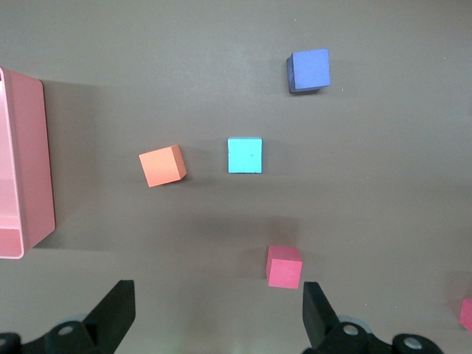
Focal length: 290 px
width (the block at pixel 163,164) ... 74 mm
depth reading for the block at pixel 163,164 ... 498 mm
